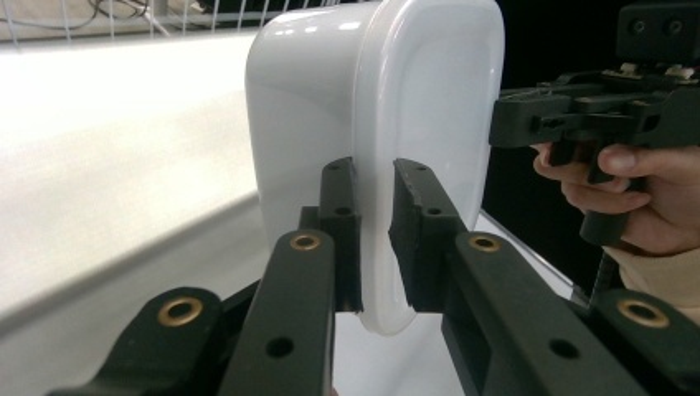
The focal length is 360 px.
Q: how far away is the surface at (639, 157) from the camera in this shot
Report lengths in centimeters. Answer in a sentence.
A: From the lens, the surface at (639, 157) is about 18.3 cm away.
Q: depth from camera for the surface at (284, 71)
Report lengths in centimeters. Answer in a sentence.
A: The range from the camera to the surface at (284, 71) is 14.5 cm.
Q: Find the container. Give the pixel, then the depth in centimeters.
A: (364, 106), 11.3 cm
